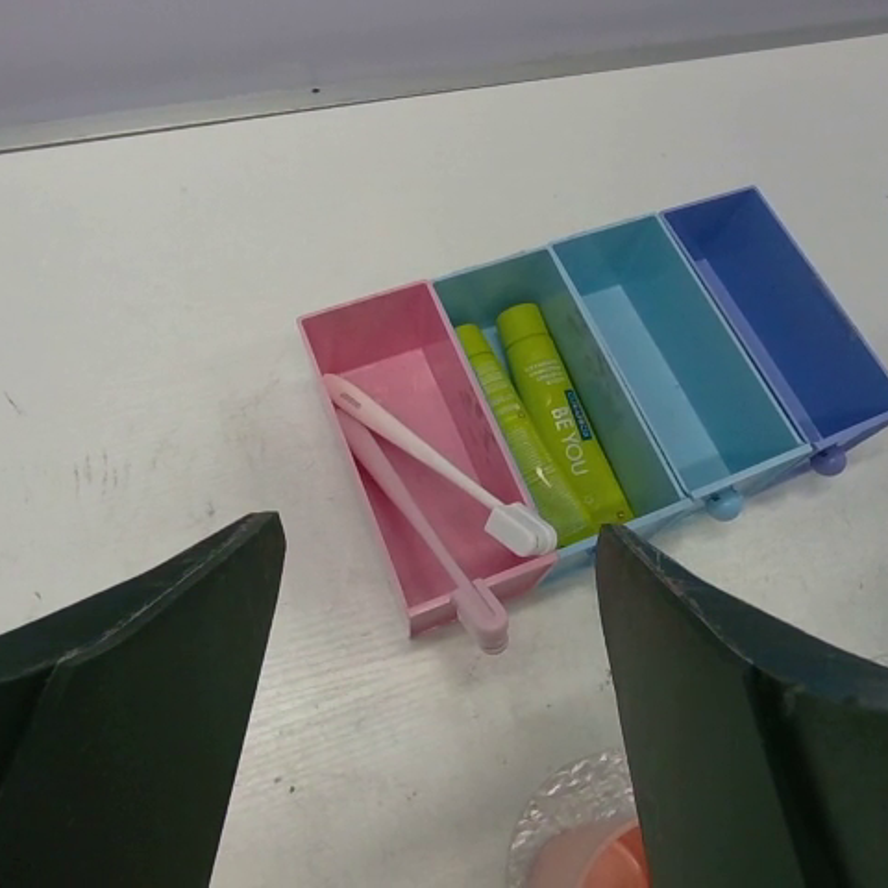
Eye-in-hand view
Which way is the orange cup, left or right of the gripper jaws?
right

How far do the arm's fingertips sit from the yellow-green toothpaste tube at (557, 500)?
254 mm

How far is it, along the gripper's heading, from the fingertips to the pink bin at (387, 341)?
240 mm

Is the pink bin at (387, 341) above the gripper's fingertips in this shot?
yes

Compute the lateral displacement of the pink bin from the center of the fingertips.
42 mm to the left

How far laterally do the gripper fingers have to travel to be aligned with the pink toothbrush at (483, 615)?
14 mm to the right

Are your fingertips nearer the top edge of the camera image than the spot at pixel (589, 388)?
no

